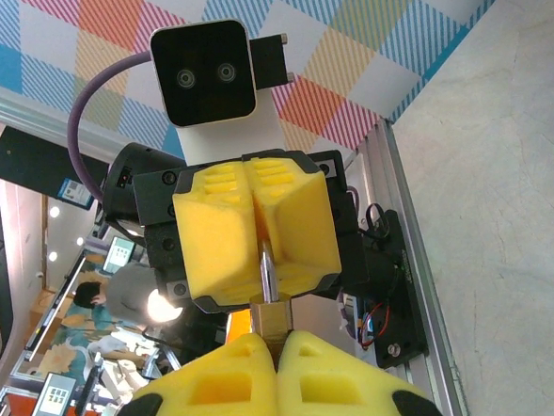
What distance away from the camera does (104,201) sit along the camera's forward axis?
9.28 inches

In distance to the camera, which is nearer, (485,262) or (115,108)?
(485,262)

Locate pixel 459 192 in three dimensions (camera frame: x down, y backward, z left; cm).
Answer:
(-1.7, -40.5, -19.9)

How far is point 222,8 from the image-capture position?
1.777 feet

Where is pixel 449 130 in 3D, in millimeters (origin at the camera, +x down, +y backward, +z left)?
(-96, -460, -213)

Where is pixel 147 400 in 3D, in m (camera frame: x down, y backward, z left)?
(0.032, -0.060, 0.022)

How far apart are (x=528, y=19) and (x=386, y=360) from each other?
0.399 metres

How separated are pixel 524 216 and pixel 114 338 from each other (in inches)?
125.03

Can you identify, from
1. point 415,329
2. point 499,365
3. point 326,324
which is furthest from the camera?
point 326,324

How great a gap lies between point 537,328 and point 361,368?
277mm

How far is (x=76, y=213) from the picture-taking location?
173.01 inches

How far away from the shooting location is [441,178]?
44.0 centimetres

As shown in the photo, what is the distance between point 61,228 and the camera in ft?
14.840

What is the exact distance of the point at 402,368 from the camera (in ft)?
1.275

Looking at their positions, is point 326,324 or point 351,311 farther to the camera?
point 326,324

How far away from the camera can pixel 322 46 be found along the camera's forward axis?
57.0 cm

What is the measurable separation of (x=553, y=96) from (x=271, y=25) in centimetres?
37.9

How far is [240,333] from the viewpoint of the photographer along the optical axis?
2.578 ft

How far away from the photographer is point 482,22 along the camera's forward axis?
478 mm

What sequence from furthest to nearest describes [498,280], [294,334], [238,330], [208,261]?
[238,330], [498,280], [208,261], [294,334]

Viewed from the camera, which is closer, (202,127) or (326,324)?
(202,127)

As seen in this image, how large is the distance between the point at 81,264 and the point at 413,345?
3.818 m

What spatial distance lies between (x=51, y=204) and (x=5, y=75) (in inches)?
172.51
